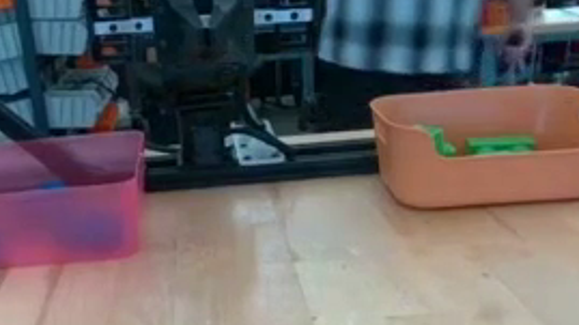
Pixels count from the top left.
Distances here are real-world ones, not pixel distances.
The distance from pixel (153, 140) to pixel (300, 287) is 364 mm.
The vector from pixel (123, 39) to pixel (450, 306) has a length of 349 mm.
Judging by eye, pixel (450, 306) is 469 mm from the camera.
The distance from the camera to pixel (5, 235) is 537 mm.
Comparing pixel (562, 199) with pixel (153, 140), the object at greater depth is pixel (153, 140).
